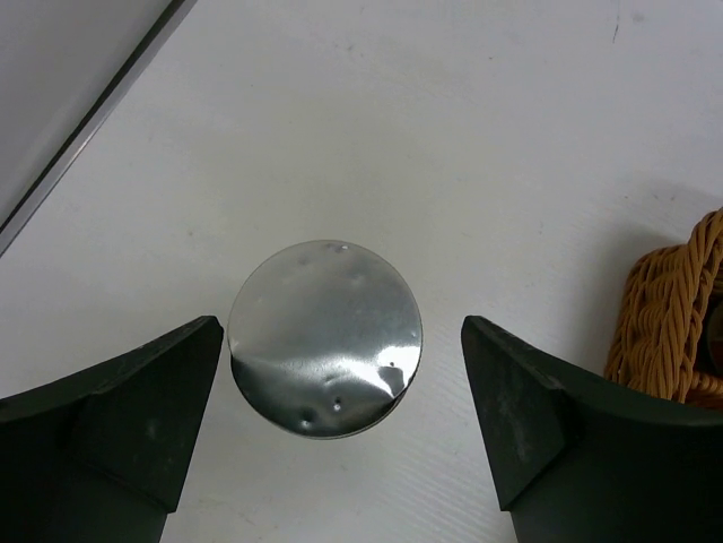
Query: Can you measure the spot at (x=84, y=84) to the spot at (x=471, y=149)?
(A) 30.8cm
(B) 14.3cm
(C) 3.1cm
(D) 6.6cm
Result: A
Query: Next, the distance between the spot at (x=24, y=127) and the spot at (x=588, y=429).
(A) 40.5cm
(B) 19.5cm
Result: A
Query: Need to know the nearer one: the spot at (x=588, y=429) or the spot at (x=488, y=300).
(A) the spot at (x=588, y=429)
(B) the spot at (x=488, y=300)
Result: A
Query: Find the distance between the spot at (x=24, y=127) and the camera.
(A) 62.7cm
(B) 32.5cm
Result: B
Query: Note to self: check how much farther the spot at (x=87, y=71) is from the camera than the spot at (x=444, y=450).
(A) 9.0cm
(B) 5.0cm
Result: A
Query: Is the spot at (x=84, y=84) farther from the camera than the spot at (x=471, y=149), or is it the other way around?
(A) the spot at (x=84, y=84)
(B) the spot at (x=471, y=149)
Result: A
